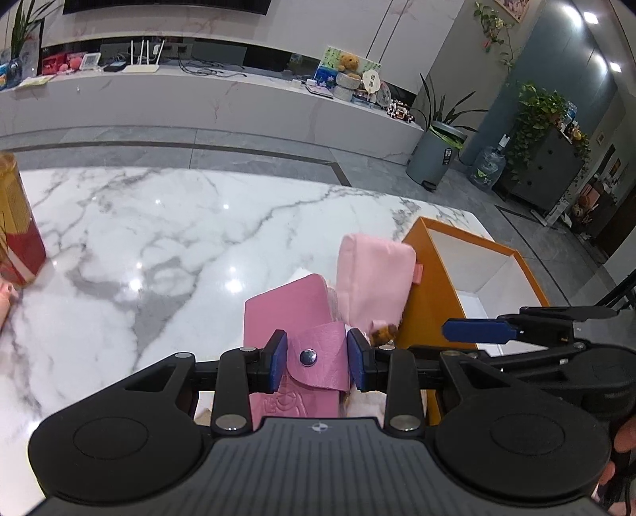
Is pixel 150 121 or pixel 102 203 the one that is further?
pixel 150 121

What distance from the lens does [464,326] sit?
0.190m

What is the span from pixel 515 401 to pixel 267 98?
1.617 m

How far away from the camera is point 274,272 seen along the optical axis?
0.359m

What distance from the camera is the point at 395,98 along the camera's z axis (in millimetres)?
1761

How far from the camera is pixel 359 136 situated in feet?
5.495

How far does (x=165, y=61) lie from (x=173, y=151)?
610 millimetres

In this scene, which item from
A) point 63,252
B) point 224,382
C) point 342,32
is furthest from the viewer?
point 342,32

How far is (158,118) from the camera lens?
48.82 inches

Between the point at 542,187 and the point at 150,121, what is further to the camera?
the point at 542,187

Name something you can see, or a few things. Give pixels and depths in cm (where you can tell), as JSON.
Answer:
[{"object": "orange box", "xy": [433, 294], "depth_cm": 28.9}, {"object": "soft pink pouch", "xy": [374, 274], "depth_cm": 29.0}, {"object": "pink snap wallet", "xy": [286, 310], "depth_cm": 16.0}, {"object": "tea bottle", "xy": [18, 230]}]

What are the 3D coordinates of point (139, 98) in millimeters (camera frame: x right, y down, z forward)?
(-899, -840, 1117)

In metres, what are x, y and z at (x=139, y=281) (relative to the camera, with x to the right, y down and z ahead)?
(-0.195, 0.017, 0.282)

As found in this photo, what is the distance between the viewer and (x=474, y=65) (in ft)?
5.177

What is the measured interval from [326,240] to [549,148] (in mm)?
2767

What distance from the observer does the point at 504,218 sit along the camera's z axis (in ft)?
6.720

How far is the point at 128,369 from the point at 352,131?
1717 mm

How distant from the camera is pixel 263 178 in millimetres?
493
